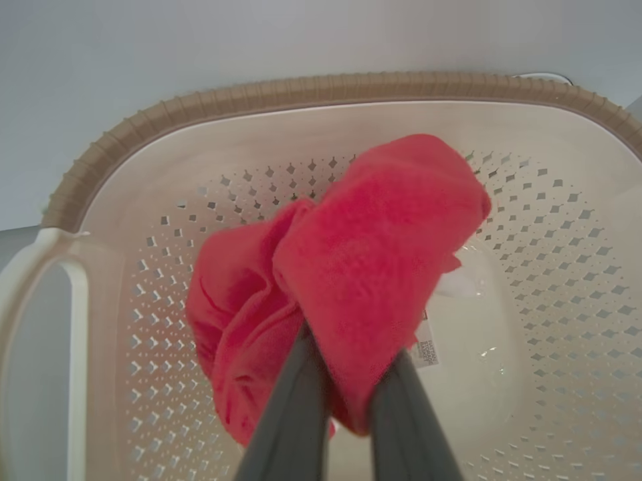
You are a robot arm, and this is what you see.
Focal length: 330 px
Depth-wise, of the spot at pixel (633,449) and the spot at pixel (589,385), the nearer is the spot at pixel (633,449).
Ranking the spot at pixel (253,92) and the spot at pixel (513,463) by depth, the farther comes out as the spot at pixel (513,463).
The spot at pixel (541,339) lies at roughly 221 mm from the camera.
The estimated depth of the spot at pixel (253,79) from the camera is 154 mm.
The estimated depth of the spot at pixel (364,137) from the camera is 175 mm.
